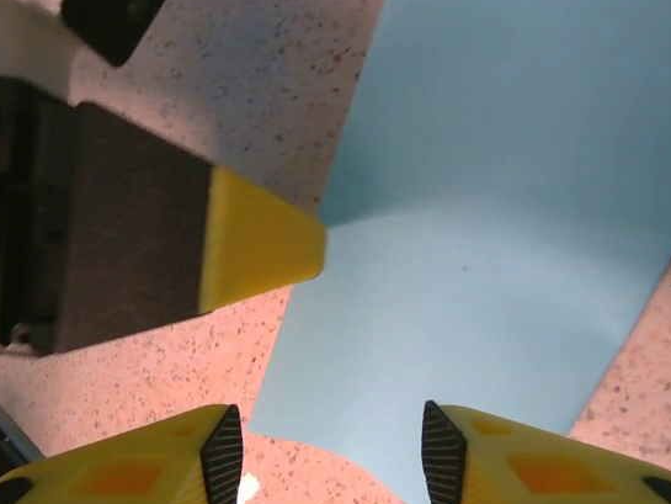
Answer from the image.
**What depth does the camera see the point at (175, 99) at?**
Around 0.240 metres.

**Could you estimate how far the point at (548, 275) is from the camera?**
Around 0.144 metres.

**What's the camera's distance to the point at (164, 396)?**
Around 0.271 metres.

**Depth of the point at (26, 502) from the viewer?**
Around 0.057 metres.

